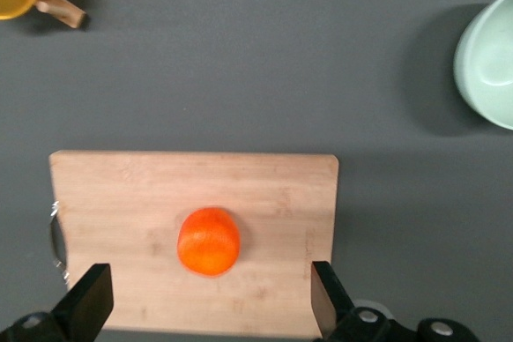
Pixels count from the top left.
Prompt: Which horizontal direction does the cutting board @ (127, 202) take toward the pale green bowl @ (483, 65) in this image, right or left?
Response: right

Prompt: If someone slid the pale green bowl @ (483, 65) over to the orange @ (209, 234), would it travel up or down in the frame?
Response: down

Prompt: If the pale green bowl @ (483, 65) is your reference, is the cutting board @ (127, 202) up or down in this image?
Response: down

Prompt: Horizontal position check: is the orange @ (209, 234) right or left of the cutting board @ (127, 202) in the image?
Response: right

